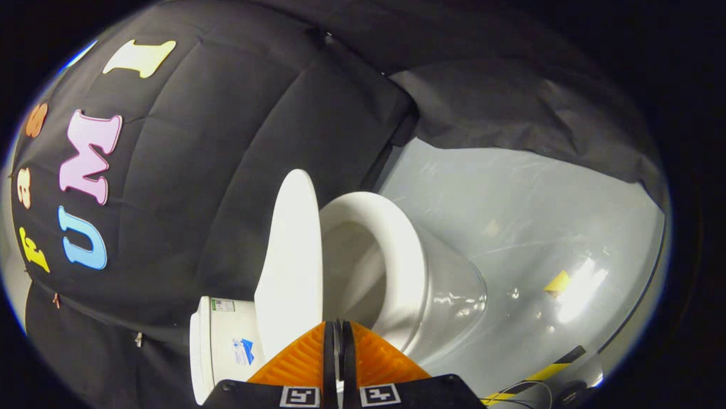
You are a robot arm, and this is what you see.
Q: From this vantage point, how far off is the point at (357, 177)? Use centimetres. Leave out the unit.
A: 99.9
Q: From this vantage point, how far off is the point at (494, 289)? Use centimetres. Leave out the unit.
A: 55.3
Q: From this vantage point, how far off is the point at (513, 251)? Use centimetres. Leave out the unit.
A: 56.9
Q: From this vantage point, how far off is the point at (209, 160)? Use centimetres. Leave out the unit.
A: 62.3
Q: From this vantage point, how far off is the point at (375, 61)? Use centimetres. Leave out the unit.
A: 70.0
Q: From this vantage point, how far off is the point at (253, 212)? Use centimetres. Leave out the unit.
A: 80.2
